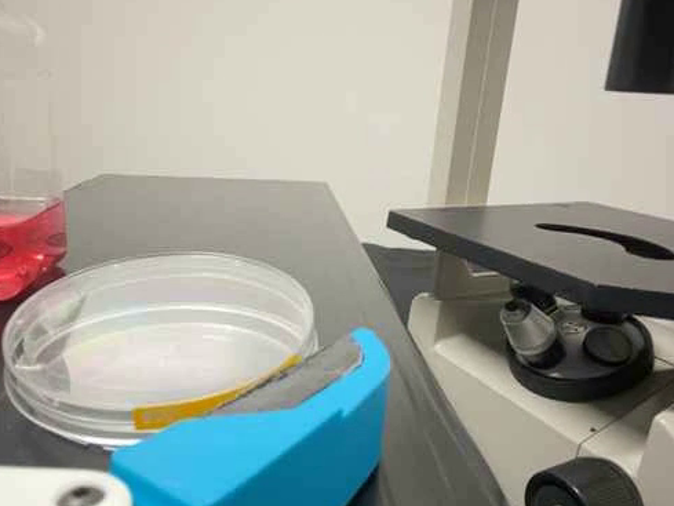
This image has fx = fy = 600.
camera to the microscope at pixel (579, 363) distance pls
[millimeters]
About 362 mm from the camera.
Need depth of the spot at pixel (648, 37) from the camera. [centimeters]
Maybe 33.7 cm.
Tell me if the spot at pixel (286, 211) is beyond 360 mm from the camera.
Yes
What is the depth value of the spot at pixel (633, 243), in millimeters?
Estimated at 390 mm.
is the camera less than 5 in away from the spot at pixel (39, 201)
No
